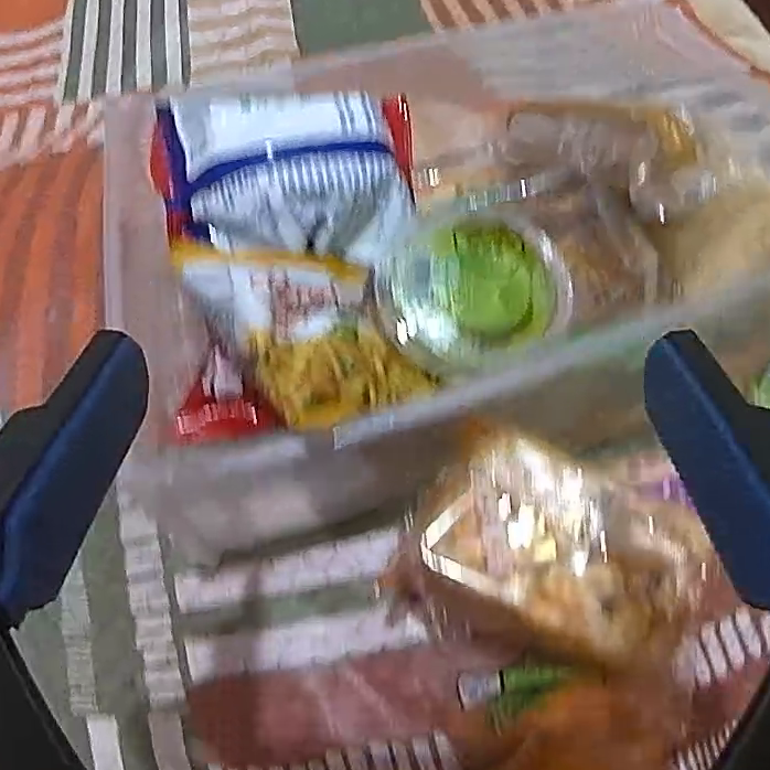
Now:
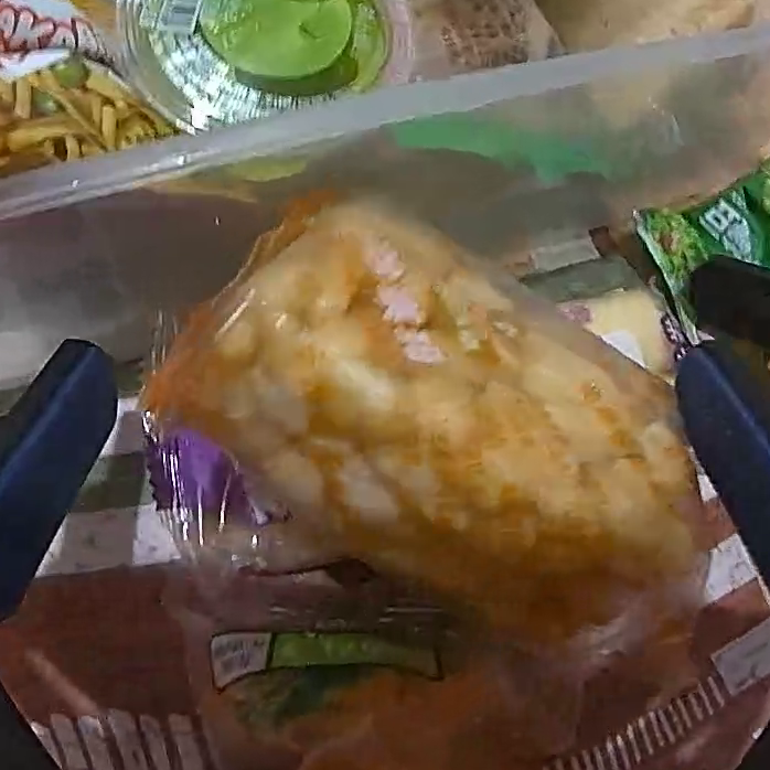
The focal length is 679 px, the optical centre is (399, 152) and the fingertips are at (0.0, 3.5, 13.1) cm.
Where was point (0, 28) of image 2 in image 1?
[289, 301]
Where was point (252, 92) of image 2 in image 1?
[473, 344]
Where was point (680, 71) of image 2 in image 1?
[746, 299]
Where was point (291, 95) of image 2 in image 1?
[498, 341]
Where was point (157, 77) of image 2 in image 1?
[409, 337]
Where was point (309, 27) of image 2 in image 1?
[504, 294]
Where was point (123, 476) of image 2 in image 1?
[377, 588]
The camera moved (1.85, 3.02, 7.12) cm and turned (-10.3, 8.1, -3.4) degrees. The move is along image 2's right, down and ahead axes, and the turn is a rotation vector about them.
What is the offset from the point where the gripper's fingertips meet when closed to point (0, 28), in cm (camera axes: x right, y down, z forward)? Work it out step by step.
Match in image 1: (289, 301)
Lens distortion: too large to triangulate
Estimated depth ≈ 11.2 cm
Right of the camera ≈ -7.6 cm
Down from the camera ≈ -2.4 cm
From the fingertips = (right, down, depth) − fingertips = (-7.6, -2.4, 11.2) − (0.0, 3.5, 13.1) = (-7.6, -5.9, -1.9) cm
Between the fingers? no
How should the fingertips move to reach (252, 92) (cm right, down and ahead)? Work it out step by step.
Match in image 1: (473, 344)
Lens distortion: small
Without the rotation = (473, 344) rotated by (10.3, -8.1, 3.4) degrees = (368, 218)
Shift in y = 218 − 92 = 126 px
Pixels from centre = 218 − 152 = 66 px
Depth = (focal length × move down − pixels from centre × move ahead) ÷ shift = (679 × 3.02 − 66 × 7.12) ÷ 126 = (2050.58 − 469.92) ÷ 126 = 1580.66 ÷ 126 = 12.5 cm
Right of the camera = (x − centre x) × depth ÷ focal length = (252 − 399) × 12.5 ÷ 679 = -2.7 cm
Down from the camera = (y − centre y) × depth ÷ focal length = (92 − 152) × 12.5 ÷ 679 = -1.1 cm
From the fingertips = (right, down, depth) − fingertips = (-2.7, -1.1, 12.5) − (0.0, 3.5, 13.1) = (-2.7, -4.6, -0.6) cm
Between the fingers? no
